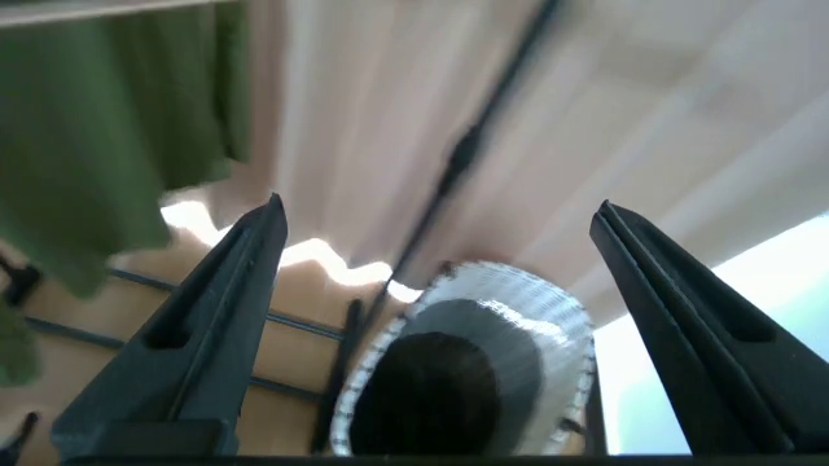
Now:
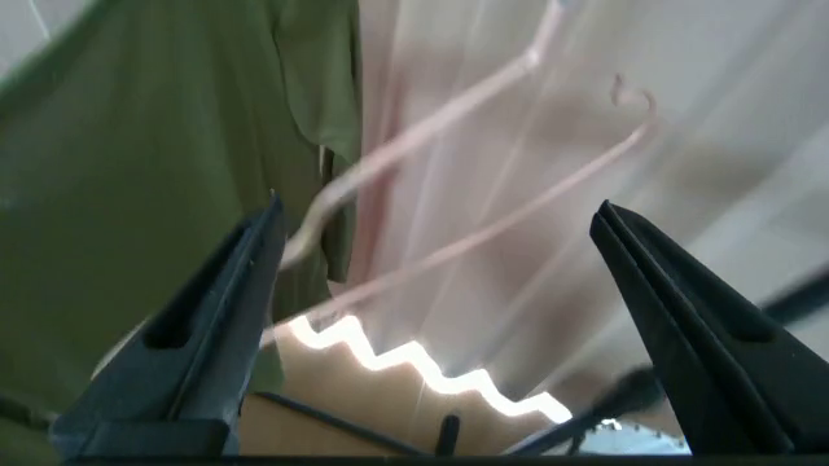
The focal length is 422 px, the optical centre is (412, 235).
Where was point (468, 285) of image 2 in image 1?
[355, 161]
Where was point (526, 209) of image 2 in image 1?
[392, 63]
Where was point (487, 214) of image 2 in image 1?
[359, 72]
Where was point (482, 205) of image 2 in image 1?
[352, 61]
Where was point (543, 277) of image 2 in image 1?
[420, 144]
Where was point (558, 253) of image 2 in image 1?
[428, 113]
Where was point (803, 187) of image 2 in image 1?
[610, 26]
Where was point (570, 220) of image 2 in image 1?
[432, 74]
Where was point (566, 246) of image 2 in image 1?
[434, 105]
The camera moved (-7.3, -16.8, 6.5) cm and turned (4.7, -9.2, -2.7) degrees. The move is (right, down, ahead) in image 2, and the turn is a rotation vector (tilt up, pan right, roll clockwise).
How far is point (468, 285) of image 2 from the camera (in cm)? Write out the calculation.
Same point in image 1: (355, 161)
Lens distortion: small
With the camera's turn undone = (355, 161) rotated by (-4.7, 9.2, 2.7) degrees = (426, 196)
Disparity in y = 196 - 285 = -89 px
Pixels from centre = 196 - 235 = -39 px
Depth = (focal length * move down - pixels from centre * move ahead) / disparity = (422 * (-16.8) - (-39) * 6.5) / (-89) = (-7089.6 - (-253.5)) / (-89) = -6836.1 / (-89) = 76.8 cm
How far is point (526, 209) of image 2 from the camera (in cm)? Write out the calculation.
Same point in image 1: (392, 63)
Lens distortion: small
With the camera's turn undone = (392, 63) rotated by (-4.7, 9.2, 2.7) degrees = (467, 102)
Disparity in y = 102 - 209 = -107 px
Pixels from centre = 102 - 235 = -133 px
Depth = (focal length * move down - pixels from centre * move ahead) / disparity = (422 * (-16.8) - (-133) * 6.5) / (-107) = (-7089.6 - (-864.5)) / (-107) = -6225.1 / (-107) = 58.2 cm
